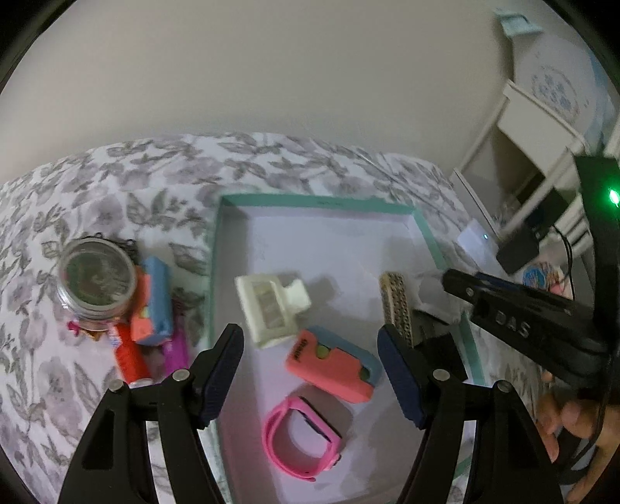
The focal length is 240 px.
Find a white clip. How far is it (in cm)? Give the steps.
Pixel: (269, 308)
Endpoints: (244, 314), (307, 294)
Size in the image = √((307 - 244)² + (314 - 294)²) = 66 px
Actual size ≈ 4.8 cm
Depth = focal length × actual size / size in the image = 240 × 4.8 / 66 = 17.5 cm
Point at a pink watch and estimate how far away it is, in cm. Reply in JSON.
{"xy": [300, 438], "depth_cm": 14.4}
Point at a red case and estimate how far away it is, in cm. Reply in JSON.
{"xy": [333, 365], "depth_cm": 16.0}
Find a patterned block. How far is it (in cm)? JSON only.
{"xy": [395, 306], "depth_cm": 20.4}
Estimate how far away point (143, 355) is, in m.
0.15
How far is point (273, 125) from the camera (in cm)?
34.8
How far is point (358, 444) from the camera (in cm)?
14.8
